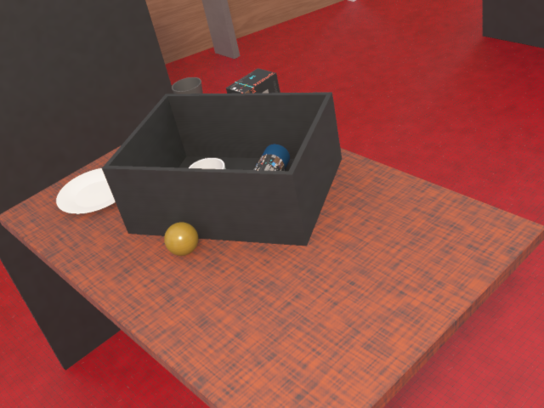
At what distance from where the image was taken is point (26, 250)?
1882 mm

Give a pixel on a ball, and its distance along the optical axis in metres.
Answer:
(181, 239), 1.282 metres

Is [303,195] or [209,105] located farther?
[209,105]

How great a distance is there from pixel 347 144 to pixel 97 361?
138.7 cm

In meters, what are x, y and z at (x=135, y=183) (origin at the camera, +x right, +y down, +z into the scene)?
(-0.270, -0.041, 1.316)

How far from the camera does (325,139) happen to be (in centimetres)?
136.9

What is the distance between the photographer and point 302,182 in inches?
48.55

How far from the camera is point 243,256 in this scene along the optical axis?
129.0 cm

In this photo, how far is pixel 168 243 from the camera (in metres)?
1.290

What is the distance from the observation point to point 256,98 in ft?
4.771

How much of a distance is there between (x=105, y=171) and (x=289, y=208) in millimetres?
380

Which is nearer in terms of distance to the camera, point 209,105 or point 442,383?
point 209,105

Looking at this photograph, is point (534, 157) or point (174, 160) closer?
point (174, 160)

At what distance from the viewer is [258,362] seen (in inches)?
42.20

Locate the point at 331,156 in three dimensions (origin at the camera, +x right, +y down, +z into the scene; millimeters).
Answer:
(129, -101, 1417)

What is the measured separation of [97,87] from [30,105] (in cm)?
19.5

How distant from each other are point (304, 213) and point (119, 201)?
390 millimetres

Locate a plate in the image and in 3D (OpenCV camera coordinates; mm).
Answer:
(85,193), at (-440, -25, 1573)

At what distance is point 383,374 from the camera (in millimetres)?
1007
